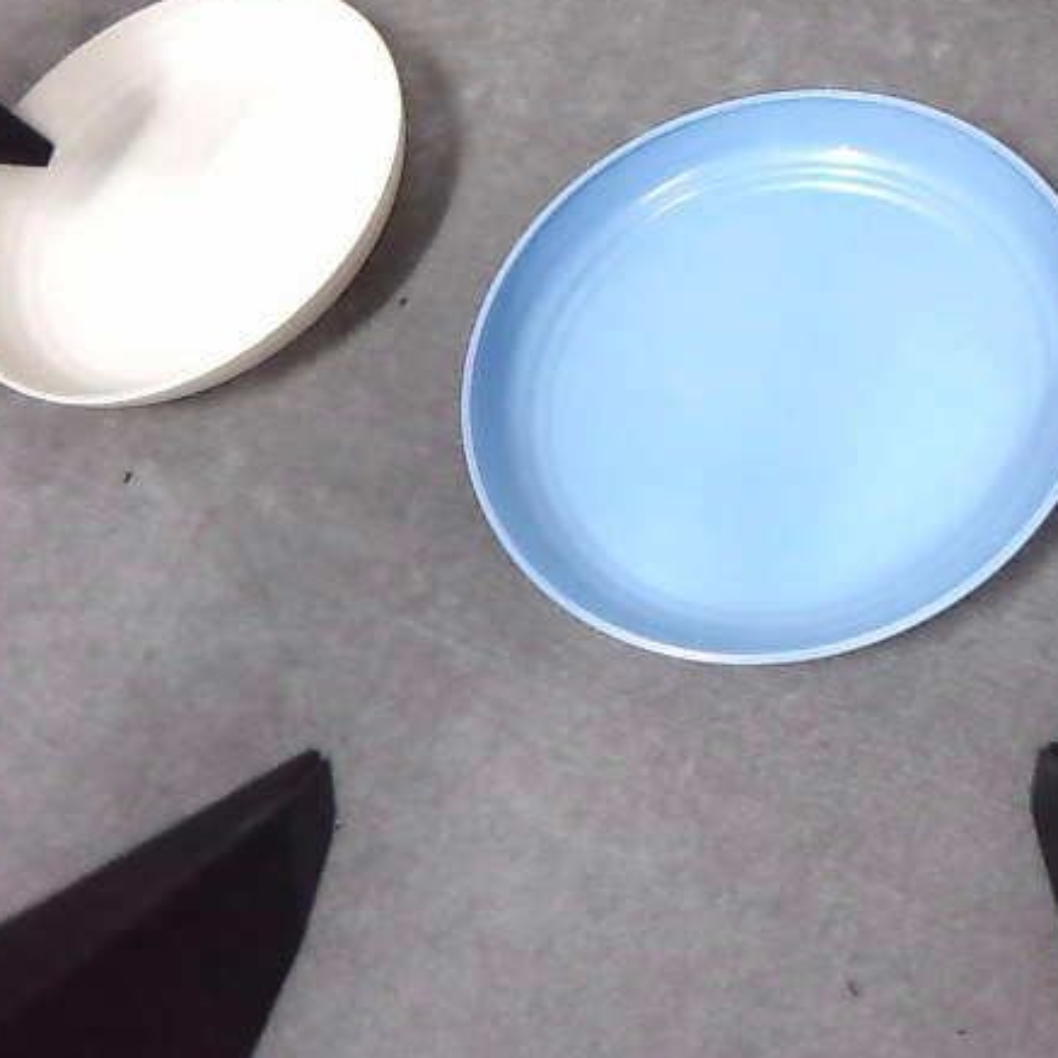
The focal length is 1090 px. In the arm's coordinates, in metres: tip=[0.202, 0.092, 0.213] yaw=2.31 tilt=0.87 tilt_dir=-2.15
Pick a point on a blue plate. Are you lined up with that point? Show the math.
Blue plate: at (786, 378)
Where the gripper would land if it went straight down: (888, 949)
Gap right in the image ≈ -0.019 m
Gap up in the image ≈ 0.173 m
Image right, in the arm's axes = (cos(yaw), sin(yaw)) = (cos(2.31), sin(2.31)) = (-0.674, 0.739)
Image up, in the arm's axes = (-sin(yaw), cos(yaw)) = (-0.739, -0.674)
Move = gap right × image right + gap up × image up = -0.019 × (-0.674, 0.739) + 0.173 × (-0.739, -0.674) = (-0.115, -0.131) m
Target = tip + move = (0.202, 0.092) + (-0.115, -0.131) = (0.087, -0.039) m
Length of the move = √((-0.115)² + (-0.131)²) = 0.174 m
Lined up (within 0.02 m)? 0.174 ≥ 0.02, so no
